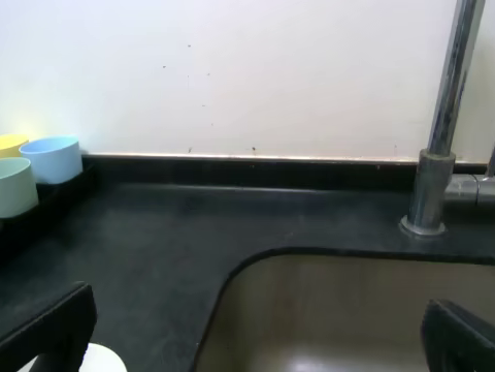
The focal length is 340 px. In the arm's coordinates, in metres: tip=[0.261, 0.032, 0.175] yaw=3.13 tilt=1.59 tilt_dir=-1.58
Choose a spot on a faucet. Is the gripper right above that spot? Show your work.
Faucet: at (439, 186)
Spot straight below the gripper: below the picture
Gap right in the picture ≈ 0.185 m
Gap up in the picture ≈ 0.256 m
Picture right, in the arm's axes = (cos(yaw), sin(yaw)) = (cos(3.13), sin(3.13)) = (-1.000, 0.012)
Picture up, in the arm's axes = (-sin(yaw), cos(yaw)) = (-0.012, -1.000)
Move = gap right * picture right + gap up * picture up = 0.185 * (-1.000, 0.012) + 0.256 * (-0.012, -1.000) = (-0.188, -0.254) m
New position = tip + move = (0.261, 0.032) + (-0.188, -0.254) = (0.073, -0.222) m
Distance to move = sqrt((-0.188)^2 + (-0.254)^2) = 0.316 m
Lined up (within 0.02 m)? 0.316 >= 0.02, so no
